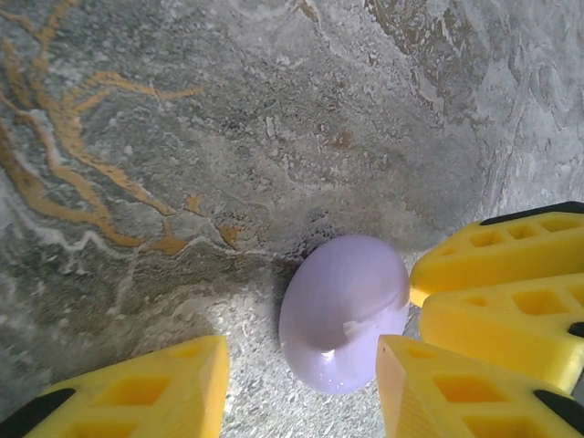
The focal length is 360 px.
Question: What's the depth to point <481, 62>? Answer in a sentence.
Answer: The depth of point <481, 62> is 6.7 in.

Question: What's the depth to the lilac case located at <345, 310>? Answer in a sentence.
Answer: The depth of the lilac case located at <345, 310> is 3.8 in.

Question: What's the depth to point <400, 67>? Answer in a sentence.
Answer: The depth of point <400, 67> is 5.0 in.

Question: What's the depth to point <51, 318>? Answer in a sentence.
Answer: The depth of point <51, 318> is 2.6 in.

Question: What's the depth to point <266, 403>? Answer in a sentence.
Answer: The depth of point <266, 403> is 4.4 in.

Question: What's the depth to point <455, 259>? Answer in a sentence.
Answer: The depth of point <455, 259> is 4.7 in.

